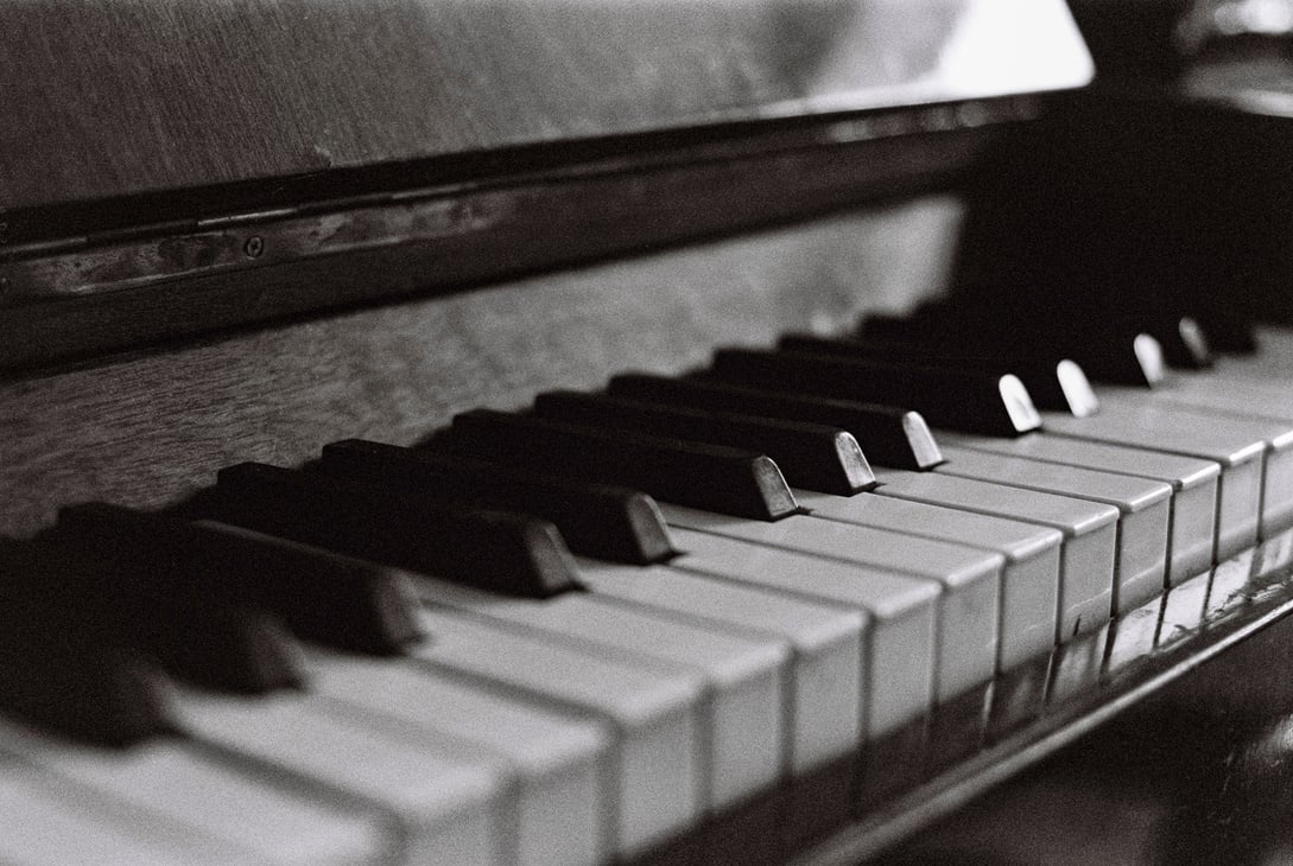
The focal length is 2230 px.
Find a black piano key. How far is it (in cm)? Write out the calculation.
Pixel: (252, 575)
Endpoints: (58, 519), (416, 622)
Span in pixels = √((416 − 58)² + (622 − 519)²) = 373 px
Real span ≈ 6.2 cm
Distance = focal length × real span / span in pixels = 2230 × 6.2 / 373 = 37.1 cm
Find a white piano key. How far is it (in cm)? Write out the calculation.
Pixel: (673, 645)
Endpoints: (420, 575), (785, 733)
Span in pixels = √((785 − 420)² + (733 − 575)²) = 398 px
Real span ≈ 6.5 cm
Distance = focal length × real span / span in pixels = 2230 × 6.5 / 398 = 36.4 cm
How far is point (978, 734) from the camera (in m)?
0.40
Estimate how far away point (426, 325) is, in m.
0.49
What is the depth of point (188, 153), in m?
0.42
